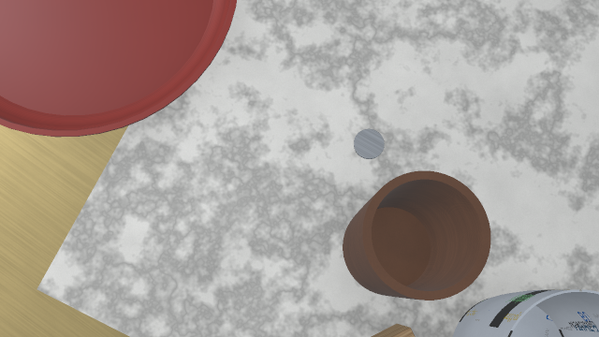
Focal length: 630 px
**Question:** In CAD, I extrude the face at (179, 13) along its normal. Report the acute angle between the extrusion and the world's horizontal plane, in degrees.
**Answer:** About 90°.

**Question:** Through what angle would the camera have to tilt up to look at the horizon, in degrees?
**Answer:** About 79°.

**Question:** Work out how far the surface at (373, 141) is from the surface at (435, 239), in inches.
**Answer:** About 3.3 in.

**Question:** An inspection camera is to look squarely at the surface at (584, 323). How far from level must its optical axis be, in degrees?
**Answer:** About 3°.

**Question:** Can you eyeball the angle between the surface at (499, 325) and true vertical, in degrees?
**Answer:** About 0°.

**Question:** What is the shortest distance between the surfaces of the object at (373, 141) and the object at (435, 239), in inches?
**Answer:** About 1.3 in.

